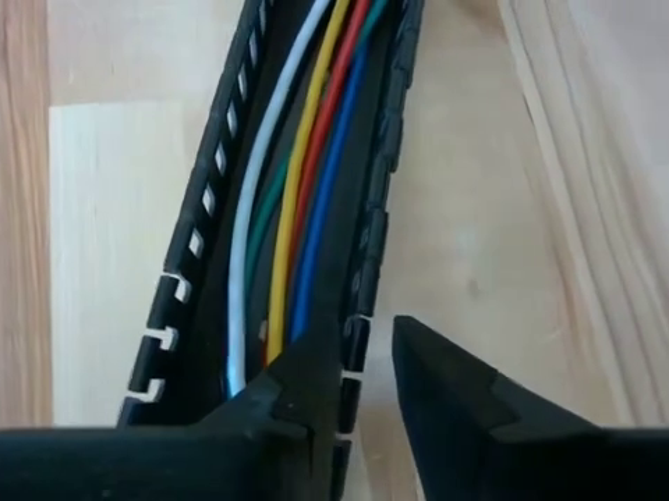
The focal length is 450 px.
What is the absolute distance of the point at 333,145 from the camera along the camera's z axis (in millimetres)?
155

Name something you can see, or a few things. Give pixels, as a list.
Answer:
- cables (290, 192)
- slotted black cable duct (204, 279)

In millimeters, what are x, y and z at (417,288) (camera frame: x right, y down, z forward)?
(30, 14, 162)

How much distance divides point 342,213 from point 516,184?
0.074m

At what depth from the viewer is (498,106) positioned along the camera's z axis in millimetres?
186

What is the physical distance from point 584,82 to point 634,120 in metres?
0.027

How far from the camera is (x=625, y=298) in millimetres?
173

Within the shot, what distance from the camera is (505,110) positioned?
186 mm

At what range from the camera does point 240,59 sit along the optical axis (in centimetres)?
14.4

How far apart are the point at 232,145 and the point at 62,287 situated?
0.238ft

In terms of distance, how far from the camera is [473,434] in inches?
2.37

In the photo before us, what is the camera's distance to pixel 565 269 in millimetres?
172

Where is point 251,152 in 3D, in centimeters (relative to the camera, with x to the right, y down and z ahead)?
(-2.8, -3.3, 15.1)

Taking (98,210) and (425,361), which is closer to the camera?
(425,361)

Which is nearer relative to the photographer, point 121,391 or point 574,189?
point 121,391

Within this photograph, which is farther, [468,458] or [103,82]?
[103,82]

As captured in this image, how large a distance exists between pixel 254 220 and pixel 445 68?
0.105 m

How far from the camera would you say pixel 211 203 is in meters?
0.139
